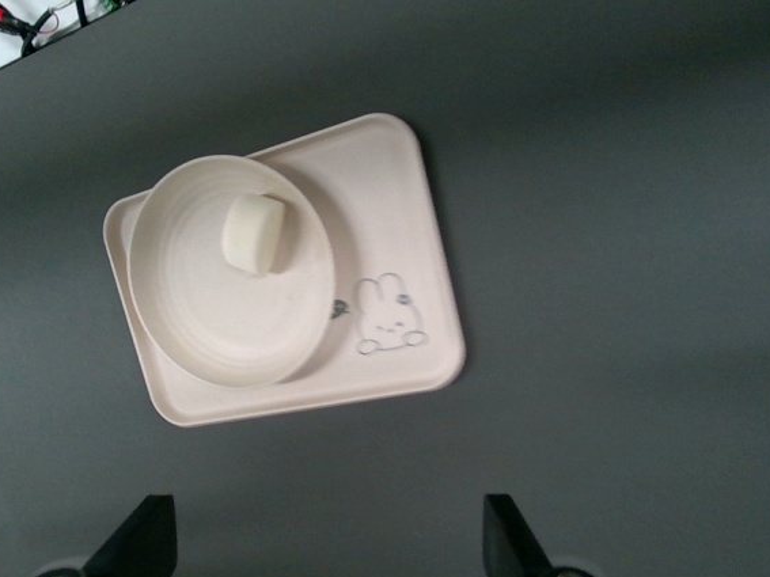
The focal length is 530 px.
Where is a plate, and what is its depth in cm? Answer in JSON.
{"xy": [236, 329], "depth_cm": 46.9}
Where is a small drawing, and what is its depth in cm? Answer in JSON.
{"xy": [387, 315], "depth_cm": 42.6}
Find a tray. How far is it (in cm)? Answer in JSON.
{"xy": [394, 342], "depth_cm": 42.9}
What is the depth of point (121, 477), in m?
0.543
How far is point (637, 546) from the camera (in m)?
0.408
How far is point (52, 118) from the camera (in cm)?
48.6
